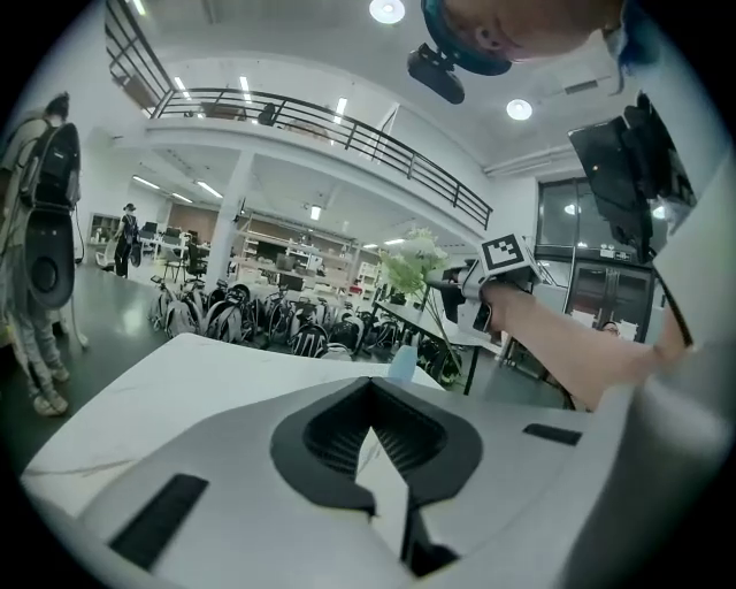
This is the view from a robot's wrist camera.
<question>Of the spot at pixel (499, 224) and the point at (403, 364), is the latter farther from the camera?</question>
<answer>No.</answer>
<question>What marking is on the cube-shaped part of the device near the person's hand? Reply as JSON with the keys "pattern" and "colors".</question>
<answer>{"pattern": "square fiducial marker made of blocks", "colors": ["black", "white"]}</answer>
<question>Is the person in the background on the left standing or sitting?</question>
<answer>Standing.</answer>
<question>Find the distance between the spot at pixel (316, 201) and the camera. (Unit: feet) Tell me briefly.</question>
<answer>Depth: 12.6 ft.</answer>
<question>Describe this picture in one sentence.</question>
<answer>A fisheye view from a gripper over a white table shows a person holding a device with a square marker, in a large two-level room with many bags on the floor, flowers and a few other people in the background.</answer>
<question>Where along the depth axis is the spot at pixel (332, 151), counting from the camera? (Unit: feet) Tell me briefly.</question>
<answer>Approximately 6.9 ft.</answer>
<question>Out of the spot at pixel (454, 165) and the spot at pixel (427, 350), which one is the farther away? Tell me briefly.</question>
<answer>The spot at pixel (454, 165), I'd say.</answer>
